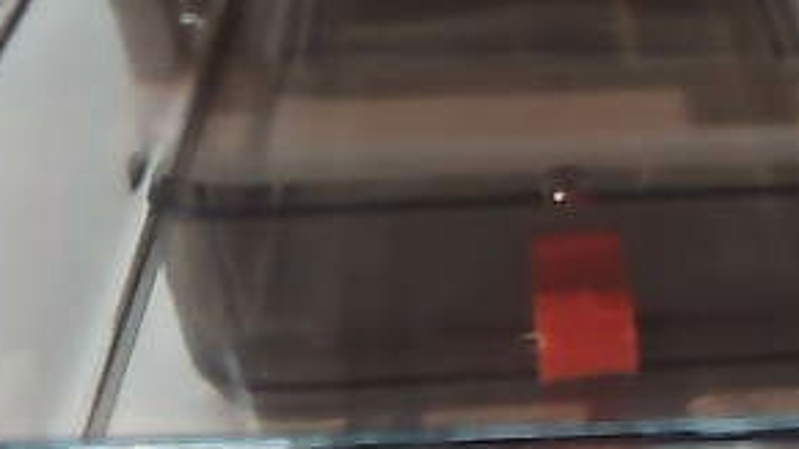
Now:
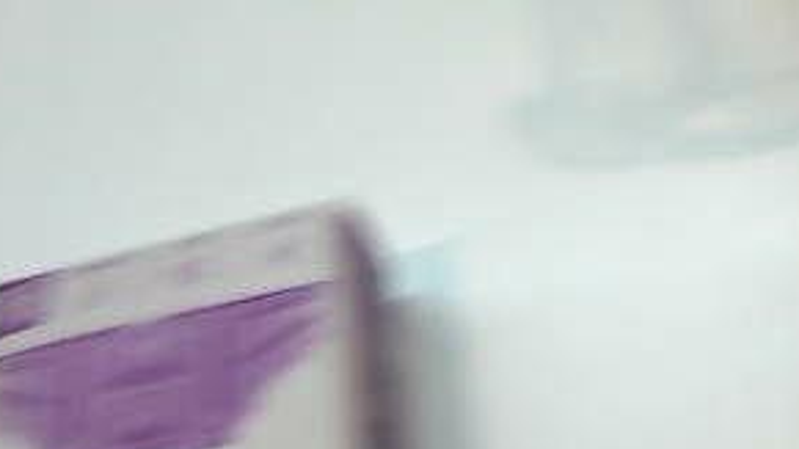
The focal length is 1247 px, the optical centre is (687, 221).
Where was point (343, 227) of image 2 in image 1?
out of view
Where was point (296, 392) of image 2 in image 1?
out of view
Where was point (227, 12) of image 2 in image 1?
out of view
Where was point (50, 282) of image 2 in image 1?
out of view
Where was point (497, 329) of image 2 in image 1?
out of view
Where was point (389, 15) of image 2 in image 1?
out of view
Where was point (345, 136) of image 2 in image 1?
out of view
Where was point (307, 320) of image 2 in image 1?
out of view
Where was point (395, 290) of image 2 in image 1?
out of view
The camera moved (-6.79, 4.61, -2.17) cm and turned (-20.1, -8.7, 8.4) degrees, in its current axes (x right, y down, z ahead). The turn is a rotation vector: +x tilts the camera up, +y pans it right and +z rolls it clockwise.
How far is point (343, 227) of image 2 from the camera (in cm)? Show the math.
Same point in image 1: out of view, so can't triangulate
Depth ≈ 17.8 cm
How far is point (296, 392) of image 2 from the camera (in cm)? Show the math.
Same point in image 1: out of view, so can't triangulate
Depth ≈ 16.2 cm
